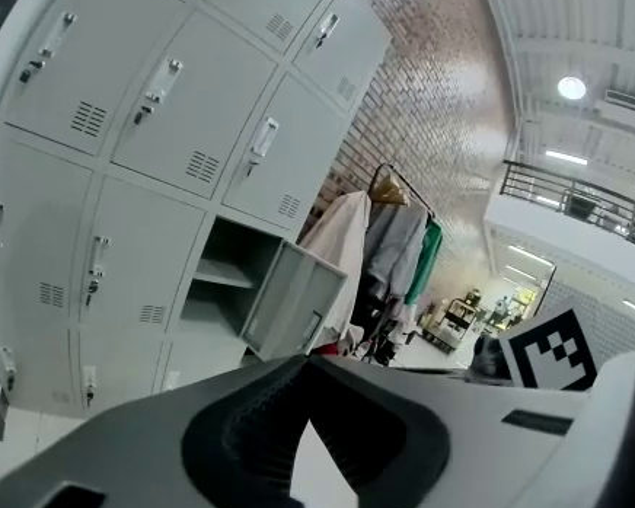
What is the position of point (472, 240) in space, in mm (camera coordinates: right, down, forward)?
(3223, -245, 4048)

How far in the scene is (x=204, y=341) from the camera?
0.680m

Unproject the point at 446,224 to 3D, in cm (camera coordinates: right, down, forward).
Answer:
(173.7, -37.9, 271.4)

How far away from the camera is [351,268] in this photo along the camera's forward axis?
3.568ft

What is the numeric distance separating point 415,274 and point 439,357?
2.403 meters

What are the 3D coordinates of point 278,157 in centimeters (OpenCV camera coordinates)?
(-11.0, -27.5, 58.8)

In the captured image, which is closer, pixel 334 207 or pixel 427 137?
pixel 334 207

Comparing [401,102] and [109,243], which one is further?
[401,102]

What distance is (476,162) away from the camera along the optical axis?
274.7cm

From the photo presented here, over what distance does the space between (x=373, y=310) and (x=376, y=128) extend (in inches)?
56.07

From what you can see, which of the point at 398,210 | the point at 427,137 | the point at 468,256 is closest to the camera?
the point at 398,210

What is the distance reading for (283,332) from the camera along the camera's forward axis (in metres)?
0.702

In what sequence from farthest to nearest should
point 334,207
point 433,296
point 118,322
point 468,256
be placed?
point 468,256, point 433,296, point 334,207, point 118,322

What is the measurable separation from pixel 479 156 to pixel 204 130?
3786 mm

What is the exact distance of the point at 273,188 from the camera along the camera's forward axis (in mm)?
616

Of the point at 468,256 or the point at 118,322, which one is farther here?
the point at 468,256

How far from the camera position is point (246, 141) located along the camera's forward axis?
20.27 inches

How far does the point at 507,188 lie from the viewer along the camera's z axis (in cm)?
389.9

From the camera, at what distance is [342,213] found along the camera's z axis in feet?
3.639

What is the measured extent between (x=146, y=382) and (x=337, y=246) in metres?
0.981

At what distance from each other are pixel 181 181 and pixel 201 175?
0.052 meters

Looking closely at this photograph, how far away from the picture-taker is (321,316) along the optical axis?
0.653 meters

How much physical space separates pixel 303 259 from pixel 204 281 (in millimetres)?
633
